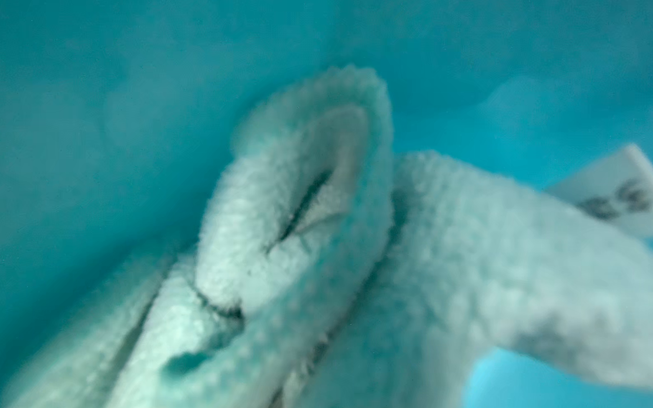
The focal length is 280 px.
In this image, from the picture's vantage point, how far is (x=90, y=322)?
0.204ft

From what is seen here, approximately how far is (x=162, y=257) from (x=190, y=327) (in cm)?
2.0

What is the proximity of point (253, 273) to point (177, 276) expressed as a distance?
21 millimetres

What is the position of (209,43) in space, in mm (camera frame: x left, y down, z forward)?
(22, -28, 53)

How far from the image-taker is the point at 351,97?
0.207ft

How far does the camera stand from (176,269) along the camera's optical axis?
7.1cm

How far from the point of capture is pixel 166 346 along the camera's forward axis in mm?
62

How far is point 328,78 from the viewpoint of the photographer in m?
0.063

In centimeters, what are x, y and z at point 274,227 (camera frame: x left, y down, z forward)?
(1.3, 0.5, 6.7)

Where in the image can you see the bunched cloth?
[317,275]

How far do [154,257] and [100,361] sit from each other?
2.4cm

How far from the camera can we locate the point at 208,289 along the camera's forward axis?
6.5 cm

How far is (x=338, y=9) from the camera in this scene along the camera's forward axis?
58 millimetres

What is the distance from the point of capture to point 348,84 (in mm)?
63

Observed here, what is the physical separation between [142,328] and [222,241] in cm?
2.8
